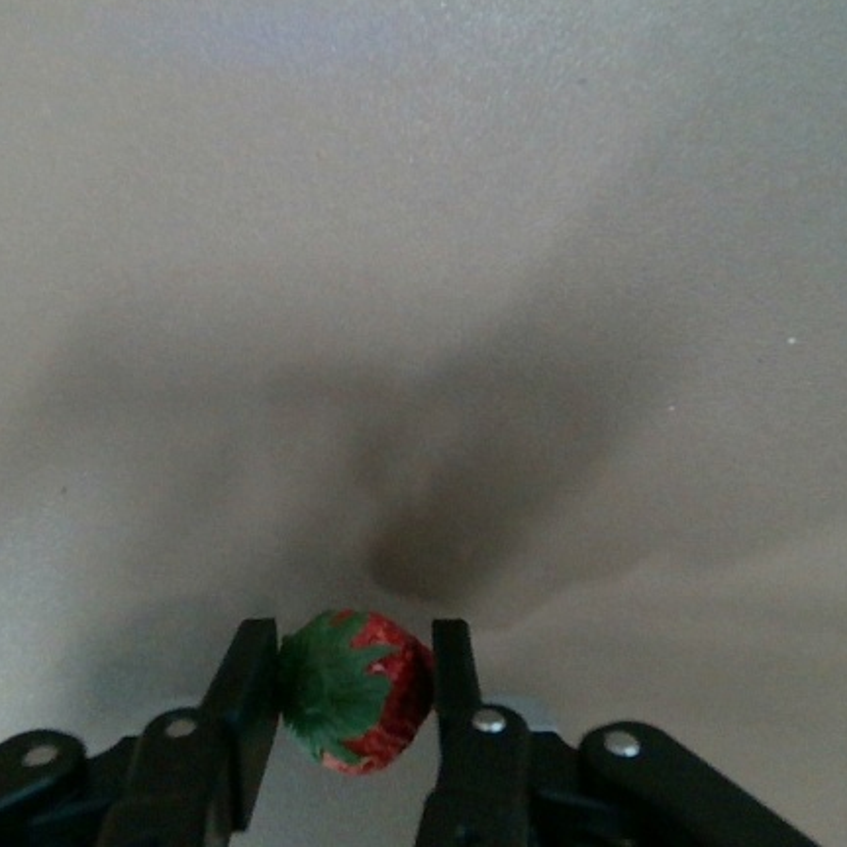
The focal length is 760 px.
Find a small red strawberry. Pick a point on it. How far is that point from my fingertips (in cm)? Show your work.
Where the fingertips would meet: pixel (355, 655), depth: about 16.4 cm
Small red strawberry: pixel (355, 693), depth: about 13.8 cm
Ahead = object depth - fingertip depth = 13.8 - 16.4 = -2.6 cm
Right of the fingertips: about 0.2 cm
Down from the fingertips: about -0.3 cm
Straight-line distance = sqrt(ahead^2 + right^2 + down^2) = sqrt((-2.6)^2 + 0.2^2 + (-0.3)^2) = 2.6 cm
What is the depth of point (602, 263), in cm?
14.6
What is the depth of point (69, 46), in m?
0.14
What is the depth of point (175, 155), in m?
0.15
